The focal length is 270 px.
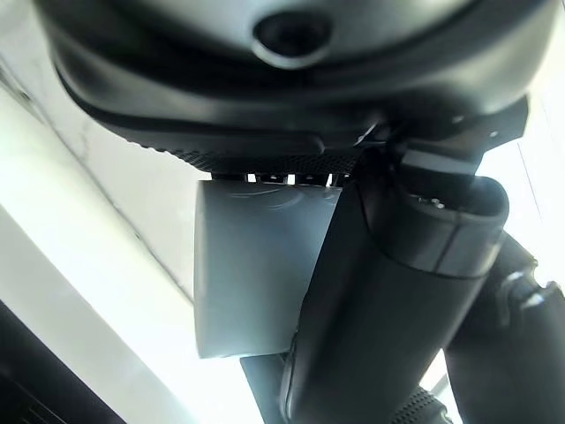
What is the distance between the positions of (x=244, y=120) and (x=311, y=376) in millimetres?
68

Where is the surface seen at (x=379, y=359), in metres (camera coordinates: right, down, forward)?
(0.021, 0.034, 0.066)

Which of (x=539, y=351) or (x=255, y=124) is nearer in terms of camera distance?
(x=255, y=124)

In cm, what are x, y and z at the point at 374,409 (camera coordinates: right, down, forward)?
(2.2, 5.1, 7.3)

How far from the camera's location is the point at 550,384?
0.073m

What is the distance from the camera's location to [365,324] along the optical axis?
6.3 cm

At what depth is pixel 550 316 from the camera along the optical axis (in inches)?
2.82

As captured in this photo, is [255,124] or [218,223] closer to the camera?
[255,124]

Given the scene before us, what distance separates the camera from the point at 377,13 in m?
0.037

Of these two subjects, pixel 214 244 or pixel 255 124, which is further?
pixel 214 244

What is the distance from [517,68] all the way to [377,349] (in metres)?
0.062

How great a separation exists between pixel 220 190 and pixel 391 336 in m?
0.069

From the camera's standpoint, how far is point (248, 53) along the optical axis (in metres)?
0.043

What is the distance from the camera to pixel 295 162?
0.083 m

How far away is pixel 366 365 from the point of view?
0.221 feet

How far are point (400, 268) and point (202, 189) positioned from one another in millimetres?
70

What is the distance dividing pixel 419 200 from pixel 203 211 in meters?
0.065

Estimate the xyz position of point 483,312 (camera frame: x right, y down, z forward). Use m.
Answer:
(0.053, 0.025, 0.076)

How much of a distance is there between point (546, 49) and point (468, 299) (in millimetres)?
49

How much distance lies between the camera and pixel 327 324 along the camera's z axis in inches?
2.66

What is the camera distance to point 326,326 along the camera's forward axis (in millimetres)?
68

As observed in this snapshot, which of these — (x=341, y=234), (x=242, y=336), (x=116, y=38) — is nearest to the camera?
(x=116, y=38)

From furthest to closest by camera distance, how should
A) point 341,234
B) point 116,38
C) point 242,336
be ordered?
point 242,336
point 341,234
point 116,38
